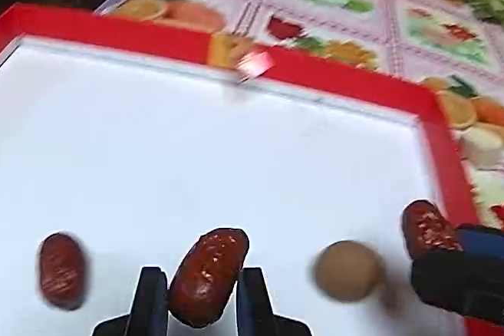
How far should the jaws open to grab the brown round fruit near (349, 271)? 2.4 cm
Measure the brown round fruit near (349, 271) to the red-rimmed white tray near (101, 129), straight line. 13.5 cm
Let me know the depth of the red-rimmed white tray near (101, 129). 23.0 cm
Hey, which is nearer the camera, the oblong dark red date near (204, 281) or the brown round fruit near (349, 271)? The oblong dark red date
